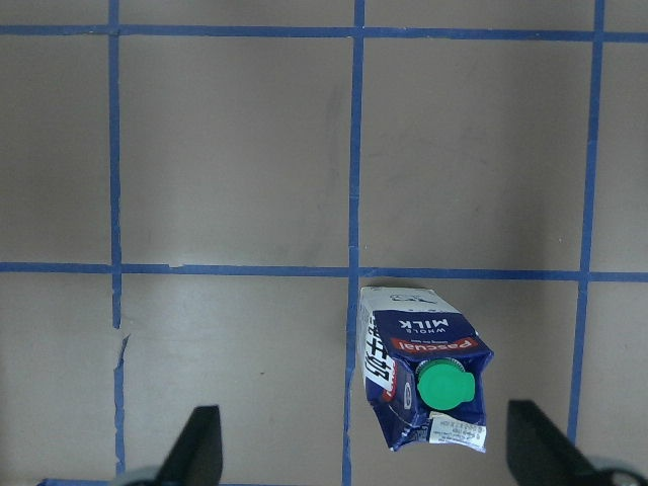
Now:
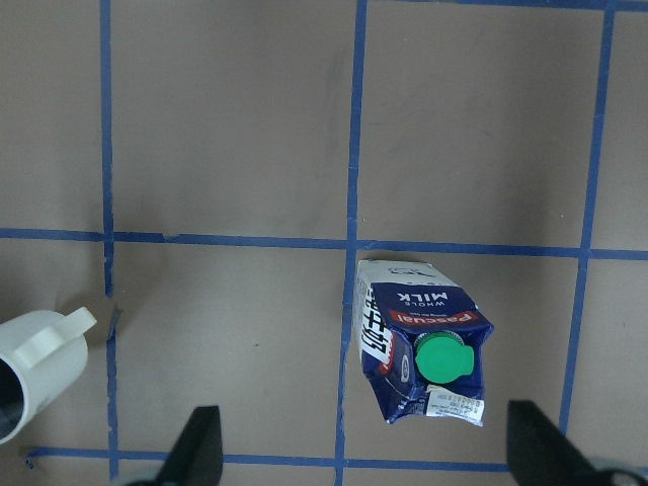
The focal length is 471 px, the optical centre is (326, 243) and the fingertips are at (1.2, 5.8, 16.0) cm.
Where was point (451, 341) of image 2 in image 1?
[451, 368]
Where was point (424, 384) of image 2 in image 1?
[426, 411]
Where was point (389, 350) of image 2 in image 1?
[392, 378]
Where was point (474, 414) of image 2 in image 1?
[476, 440]
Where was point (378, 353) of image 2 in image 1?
[381, 381]
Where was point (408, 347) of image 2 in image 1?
[410, 375]
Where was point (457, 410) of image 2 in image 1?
[459, 437]
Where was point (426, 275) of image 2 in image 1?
[428, 302]
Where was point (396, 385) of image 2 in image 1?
[399, 412]
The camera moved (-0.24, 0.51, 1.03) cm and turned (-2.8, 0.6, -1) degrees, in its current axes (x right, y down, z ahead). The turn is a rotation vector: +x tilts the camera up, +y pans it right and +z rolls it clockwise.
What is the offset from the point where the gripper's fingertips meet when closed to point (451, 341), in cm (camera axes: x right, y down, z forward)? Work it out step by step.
Match in image 1: (451, 368)
Lens distortion: small
With the camera's turn undone = (451, 368) rotated by (2.8, -0.6, 1) degrees = (442, 345)
Shift in x = 442 − 451 = -9 px, too small to triangulate
Depth by eye ≈ 29.0 cm
Right of the camera = (x − centre x) × depth ÷ focal length = (451 − 326) × 29.0 ÷ 471 = 7.7 cm
Down from the camera = (y − centre y) × depth ÷ focal length = (341 − 243) × 29.0 ÷ 471 = 6.0 cm
Offset = (right, down, depth) − fingertips = (7.7, 6.0, 29.0) − (1.2, 5.8, 16.0) = (6.5, 0.2, 13.0) cm
Between the fingers? no
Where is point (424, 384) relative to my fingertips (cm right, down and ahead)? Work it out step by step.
Match in image 1: (426, 411)
Lens distortion: small
With the camera's turn undone = (426, 411) rotated by (2.8, -0.6, 1) degrees = (417, 387)
Shift in x = 417 − 424 = -7 px, too small to triangulate
Depth by eye ≈ 29.7 cm
Right of the camera = (x − centre x) × depth ÷ focal length = (424 − 326) × 29.7 ÷ 471 = 6.2 cm
Down from the camera = (y − centre y) × depth ÷ focal length = (384 − 243) × 29.7 ÷ 471 = 8.9 cm
Offset = (right, down, depth) − fingertips = (6.2, 8.9, 29.7) − (1.2, 5.8, 16.0) = (5.0, 3.1, 13.7) cm
Between the fingers? no
